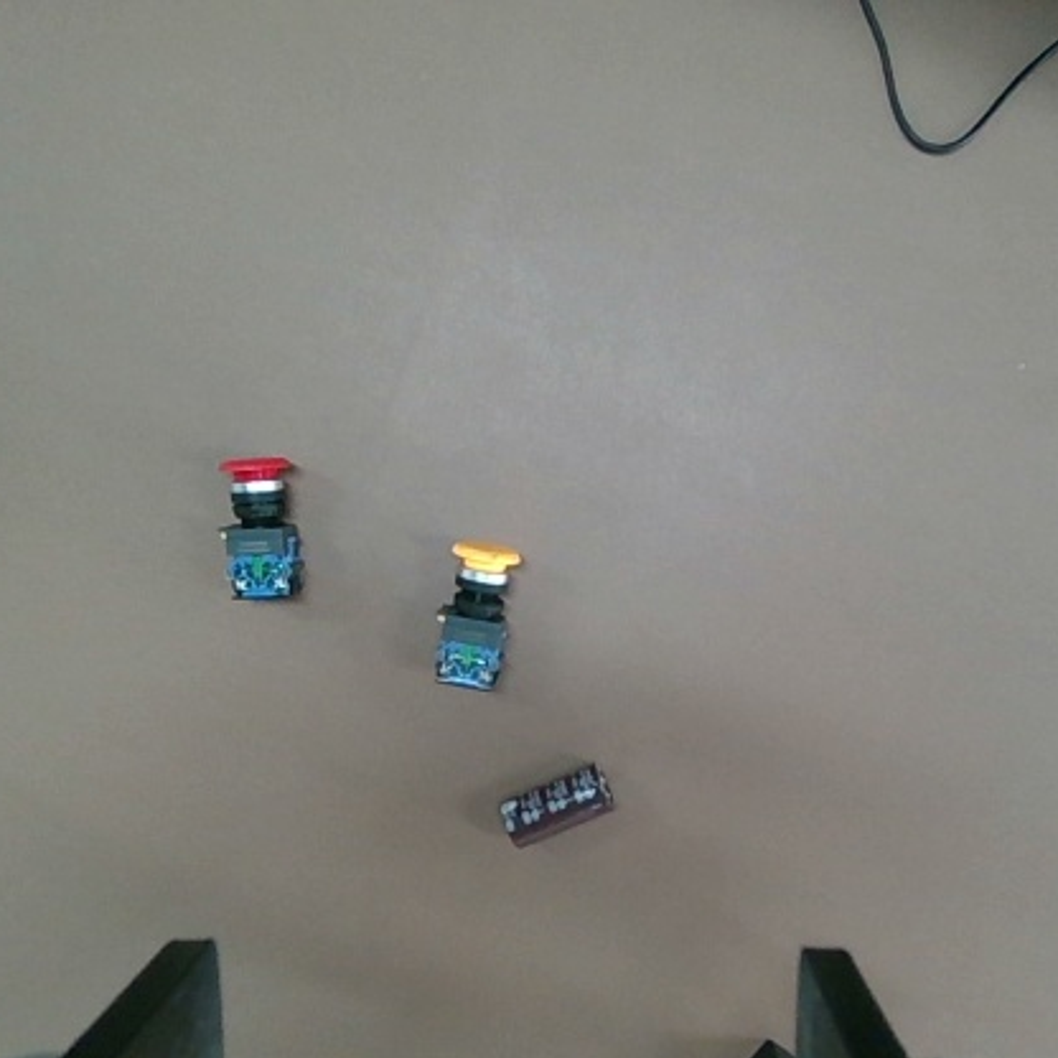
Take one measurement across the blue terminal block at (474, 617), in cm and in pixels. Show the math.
Real size ≈ 8.2 cm
Edges: (463, 687), (486, 544)
Size in pixels = sqrt((486 - 463)^2 + (687 - 544)^2) = 145 px
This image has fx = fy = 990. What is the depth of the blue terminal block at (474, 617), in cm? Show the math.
Depth = focal length * real size / size in pixels = 990 * 8.2 / 145 = 56.0 cm
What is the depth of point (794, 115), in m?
0.542
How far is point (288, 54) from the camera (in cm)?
54.1
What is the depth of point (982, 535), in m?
0.571
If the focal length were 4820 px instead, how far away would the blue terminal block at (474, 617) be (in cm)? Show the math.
Depth = focal length * real size / size in pixels = 4820 * 8.2 / 145 = 272.6 cm
